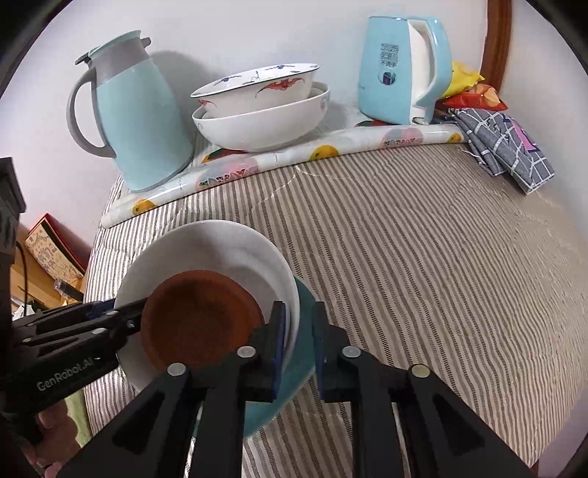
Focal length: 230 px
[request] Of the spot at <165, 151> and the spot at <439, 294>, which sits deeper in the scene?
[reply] The spot at <165, 151>
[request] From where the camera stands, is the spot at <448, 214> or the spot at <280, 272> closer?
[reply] The spot at <280, 272>
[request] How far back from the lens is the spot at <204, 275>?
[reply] About 11.6 cm
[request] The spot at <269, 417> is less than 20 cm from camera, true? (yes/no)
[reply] Yes
